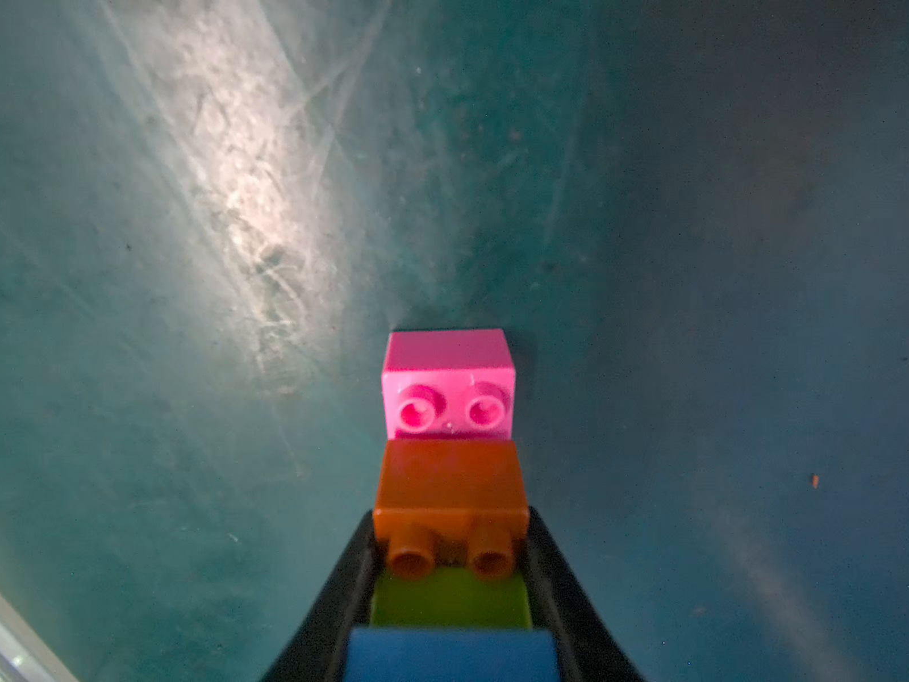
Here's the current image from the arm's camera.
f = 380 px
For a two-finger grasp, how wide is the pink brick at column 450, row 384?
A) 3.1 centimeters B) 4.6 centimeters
A)
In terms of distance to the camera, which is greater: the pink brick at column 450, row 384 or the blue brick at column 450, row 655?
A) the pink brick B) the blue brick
A)
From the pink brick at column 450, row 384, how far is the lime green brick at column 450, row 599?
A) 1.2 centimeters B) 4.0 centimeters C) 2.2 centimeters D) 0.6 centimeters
B)
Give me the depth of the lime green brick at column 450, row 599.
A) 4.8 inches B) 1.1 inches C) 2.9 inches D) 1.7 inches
C)
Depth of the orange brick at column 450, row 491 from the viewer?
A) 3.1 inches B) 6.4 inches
A)
